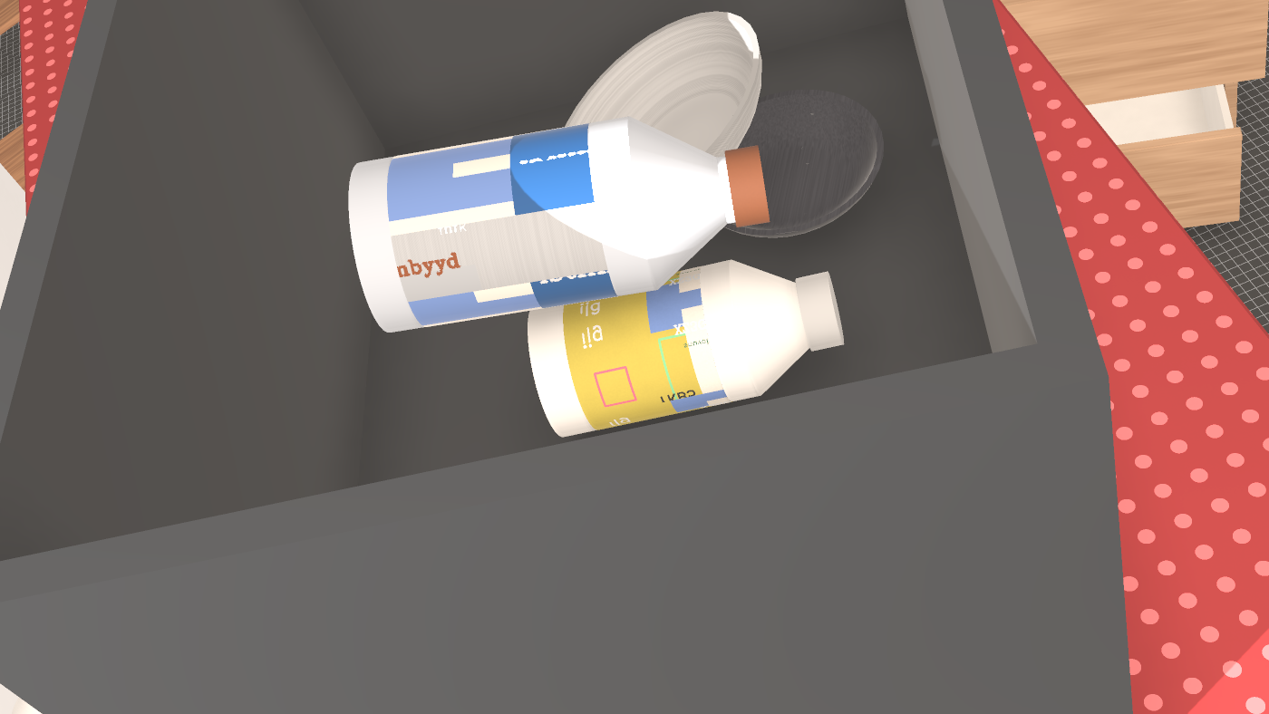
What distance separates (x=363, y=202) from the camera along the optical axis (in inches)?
22.49

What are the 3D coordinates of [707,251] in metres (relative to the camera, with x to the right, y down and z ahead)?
(0.033, -0.048, 0.684)

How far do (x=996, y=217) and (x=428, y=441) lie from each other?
0.338 metres

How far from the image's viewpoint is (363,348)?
70.2 centimetres

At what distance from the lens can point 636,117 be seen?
2.383 ft

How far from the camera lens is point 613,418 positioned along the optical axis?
2.006 ft

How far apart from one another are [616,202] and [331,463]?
176 mm

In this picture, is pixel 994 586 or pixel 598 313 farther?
pixel 598 313

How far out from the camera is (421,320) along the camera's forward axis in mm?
588

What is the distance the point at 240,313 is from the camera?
1.911 ft

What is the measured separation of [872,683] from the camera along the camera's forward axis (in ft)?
1.448

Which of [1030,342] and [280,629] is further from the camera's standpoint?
[280,629]

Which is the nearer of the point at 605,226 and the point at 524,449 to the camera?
the point at 605,226

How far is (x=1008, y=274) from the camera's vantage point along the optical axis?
39.2cm

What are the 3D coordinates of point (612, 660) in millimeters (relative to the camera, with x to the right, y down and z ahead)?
(-6, 85, 423)

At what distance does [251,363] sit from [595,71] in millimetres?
261

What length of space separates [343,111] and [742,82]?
199 millimetres
